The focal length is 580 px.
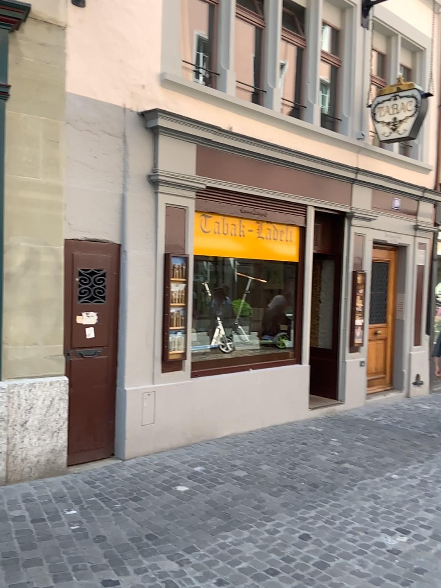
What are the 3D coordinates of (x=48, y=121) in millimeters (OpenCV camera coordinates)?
(-1359, -1368, 4625)

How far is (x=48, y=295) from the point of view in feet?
15.3

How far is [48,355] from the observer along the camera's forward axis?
4658 millimetres

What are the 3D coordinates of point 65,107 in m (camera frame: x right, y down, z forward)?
(-1.26, -1.51, 4.74)

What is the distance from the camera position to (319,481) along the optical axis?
481 cm

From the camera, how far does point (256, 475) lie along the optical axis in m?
4.86

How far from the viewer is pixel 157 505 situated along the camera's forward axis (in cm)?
410

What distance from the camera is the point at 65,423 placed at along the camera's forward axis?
469 centimetres

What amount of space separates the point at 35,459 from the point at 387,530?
2.67 meters

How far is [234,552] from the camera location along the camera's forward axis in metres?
3.49

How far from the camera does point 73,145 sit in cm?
482

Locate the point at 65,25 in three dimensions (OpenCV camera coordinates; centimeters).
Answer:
(-125, -216, 471)

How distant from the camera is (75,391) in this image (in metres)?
4.87

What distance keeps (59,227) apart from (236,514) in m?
2.60
